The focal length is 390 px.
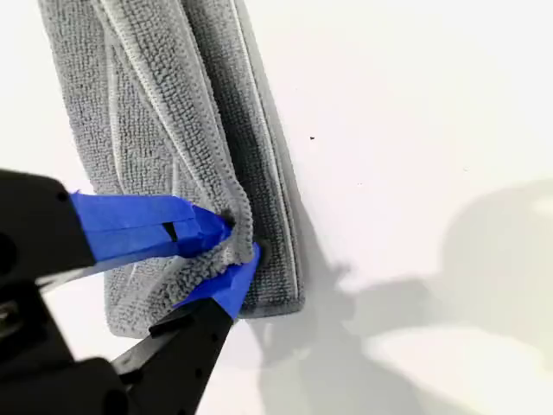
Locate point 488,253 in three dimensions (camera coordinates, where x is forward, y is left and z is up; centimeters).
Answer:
(11.8, -6.3, -1.4)

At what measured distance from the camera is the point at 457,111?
0.385 feet

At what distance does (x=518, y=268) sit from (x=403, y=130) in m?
0.05

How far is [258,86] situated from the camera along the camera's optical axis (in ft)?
0.47

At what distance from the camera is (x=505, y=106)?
0.11m

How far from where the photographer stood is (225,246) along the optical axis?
13.2 cm

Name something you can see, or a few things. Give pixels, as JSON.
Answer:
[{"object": "towel", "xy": [130, 113]}]

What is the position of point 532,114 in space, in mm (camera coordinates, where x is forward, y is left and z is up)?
(109, -70, 26)

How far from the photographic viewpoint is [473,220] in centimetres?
11.9

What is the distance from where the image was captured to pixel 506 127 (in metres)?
0.11

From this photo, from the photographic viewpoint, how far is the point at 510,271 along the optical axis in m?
0.12

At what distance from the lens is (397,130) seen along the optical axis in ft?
0.41

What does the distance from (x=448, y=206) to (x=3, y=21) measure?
0.24 m

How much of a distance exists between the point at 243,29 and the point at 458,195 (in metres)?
0.09
